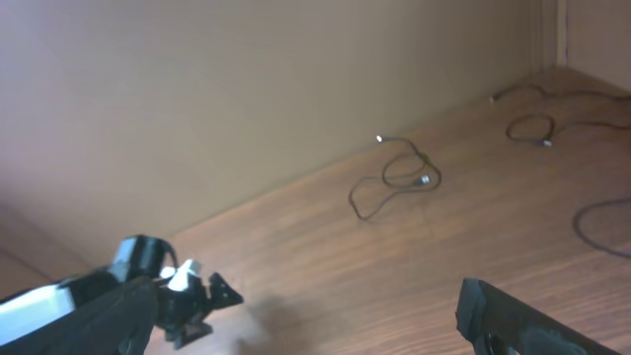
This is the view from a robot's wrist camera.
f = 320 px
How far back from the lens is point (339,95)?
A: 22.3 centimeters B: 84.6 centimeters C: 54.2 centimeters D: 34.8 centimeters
B
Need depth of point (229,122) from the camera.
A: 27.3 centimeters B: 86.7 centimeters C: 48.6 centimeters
B
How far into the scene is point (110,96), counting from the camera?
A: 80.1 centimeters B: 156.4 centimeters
A
